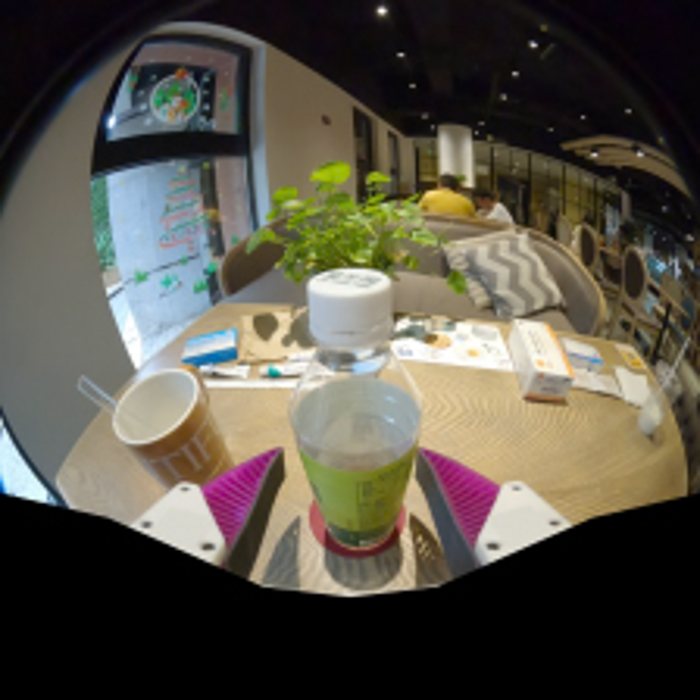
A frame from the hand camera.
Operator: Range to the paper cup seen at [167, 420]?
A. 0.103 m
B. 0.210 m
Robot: B
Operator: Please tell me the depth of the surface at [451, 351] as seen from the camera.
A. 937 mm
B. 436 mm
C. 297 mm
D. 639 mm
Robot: B
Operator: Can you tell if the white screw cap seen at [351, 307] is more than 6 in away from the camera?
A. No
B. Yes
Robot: A
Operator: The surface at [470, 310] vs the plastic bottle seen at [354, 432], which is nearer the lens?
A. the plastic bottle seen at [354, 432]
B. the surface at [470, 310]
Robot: A
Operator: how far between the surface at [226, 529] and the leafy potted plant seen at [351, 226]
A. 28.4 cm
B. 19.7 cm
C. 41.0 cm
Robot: C
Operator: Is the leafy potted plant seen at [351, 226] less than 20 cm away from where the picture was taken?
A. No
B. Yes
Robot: A
